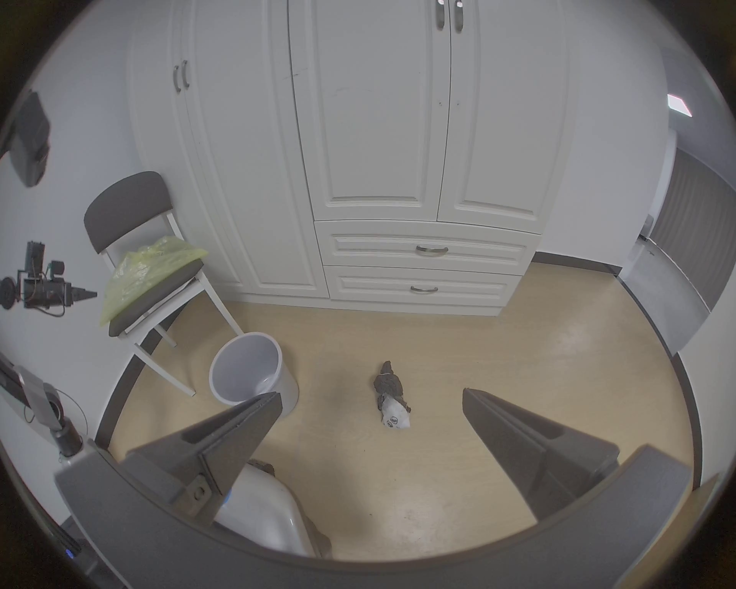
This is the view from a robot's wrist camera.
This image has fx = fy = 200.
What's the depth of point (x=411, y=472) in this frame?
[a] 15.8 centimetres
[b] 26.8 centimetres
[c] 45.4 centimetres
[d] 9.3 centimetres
[c]
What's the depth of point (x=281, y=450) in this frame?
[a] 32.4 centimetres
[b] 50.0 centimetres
[b]
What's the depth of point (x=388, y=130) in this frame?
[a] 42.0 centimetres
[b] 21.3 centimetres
[a]
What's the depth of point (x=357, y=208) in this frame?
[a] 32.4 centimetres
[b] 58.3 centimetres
[b]
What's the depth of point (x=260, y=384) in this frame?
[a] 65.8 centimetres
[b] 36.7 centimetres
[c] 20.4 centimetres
[a]
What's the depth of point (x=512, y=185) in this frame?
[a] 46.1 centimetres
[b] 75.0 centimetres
[a]
